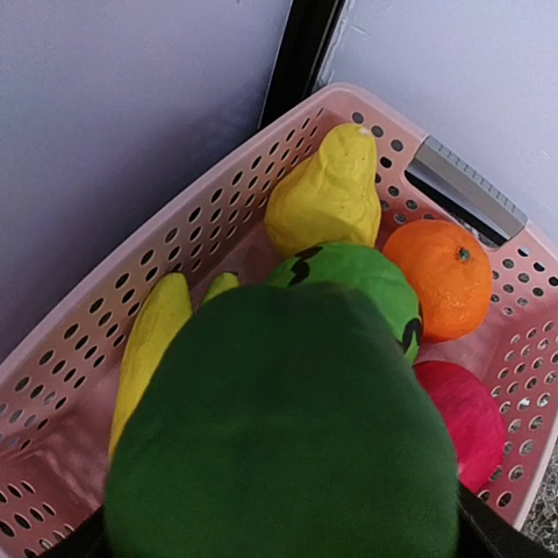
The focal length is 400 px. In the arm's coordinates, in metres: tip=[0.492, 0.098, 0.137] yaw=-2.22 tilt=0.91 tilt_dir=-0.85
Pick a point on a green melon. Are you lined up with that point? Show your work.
Green melon: pixel (355, 266)
Going straight down, the gripper lands at: (291, 491)
Error right in the picture ≈ 0.039 m
Error up in the picture ≈ 0.089 m
Picture right, in the arm's axes = (cos(yaw), sin(yaw)) = (cos(-2.22), sin(-2.22)) = (-0.605, -0.797)
Picture up, in the arm's axes = (-sin(yaw), cos(yaw)) = (0.797, -0.605)
Move = error right × picture right + error up × picture up = 0.039 × (-0.605, -0.797) + 0.089 × (0.797, -0.605) = (0.047, -0.085) m
New position = tip + move = (0.492, 0.098) + (0.047, -0.085) = (0.539, 0.013) m
Length of the move = √(0.047² + (-0.085)²) = 0.097 m
Lined up (within 0.02 m)? 0.097 ≥ 0.02, so no
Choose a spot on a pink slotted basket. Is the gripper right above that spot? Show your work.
Pink slotted basket: pixel (19, 464)
Going straight down, the gripper lands at: (291, 491)
Error right in the picture ≈ -0.113 m
Error up in the picture ≈ -0.004 m
Picture right, in the arm's axes = (cos(yaw), sin(yaw)) = (cos(-2.22), sin(-2.22)) = (-0.605, -0.797)
Picture up, in the arm's axes = (-sin(yaw), cos(yaw)) = (0.797, -0.605)
Move = error right × picture right + error up × picture up = -0.113 × (-0.605, -0.797) + (-0.004) × (0.797, -0.605) = (0.065, 0.092) m
New position = tip + move = (0.492, 0.098) + (0.065, 0.092) = (0.557, 0.190) m
Length of the move = √(0.065² + 0.092²) = 0.113 m
Lined up (within 0.02 m)? 0.113 ≥ 0.02, so no
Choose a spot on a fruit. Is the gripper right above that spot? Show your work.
Fruit: pixel (445, 264)
Going straight down, the gripper lands at: (291, 491)
Error right in the picture ≈ 0.099 m
Error up in the picture ≈ 0.104 m
Picture right, in the arm's axes = (cos(yaw), sin(yaw)) = (cos(-2.22), sin(-2.22)) = (-0.605, -0.797)
Picture up, in the arm's axes = (-sin(yaw), cos(yaw)) = (0.797, -0.605)
Move = error right × picture right + error up × picture up = 0.099 × (-0.605, -0.797) + 0.104 × (0.797, -0.605) = (0.023, -0.142) m
New position = tip + move = (0.492, 0.098) + (0.023, -0.142) = (0.515, -0.044) m
Length of the move = √(0.023² + (-0.142)²) = 0.144 m
Lined up (within 0.02 m)? 0.144 ≥ 0.02, so no
